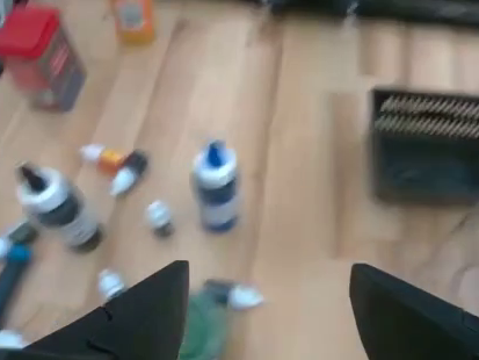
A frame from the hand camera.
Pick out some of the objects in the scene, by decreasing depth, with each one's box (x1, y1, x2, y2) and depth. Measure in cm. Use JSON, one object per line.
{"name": "small glue tube", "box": [110, 151, 148, 196], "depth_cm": 36.2}
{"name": "small glue tube", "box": [80, 144, 128, 175], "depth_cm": 36.1}
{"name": "small glue tube", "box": [146, 200, 174, 238], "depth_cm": 32.0}
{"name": "small glue tube", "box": [203, 279, 264, 310], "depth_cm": 31.2}
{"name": "small glue tube", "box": [97, 269, 125, 301], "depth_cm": 31.2}
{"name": "white bottle with blue cap", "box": [193, 141, 239, 232], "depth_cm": 27.2}
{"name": "white bottle with black cap", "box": [17, 163, 102, 252], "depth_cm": 25.9}

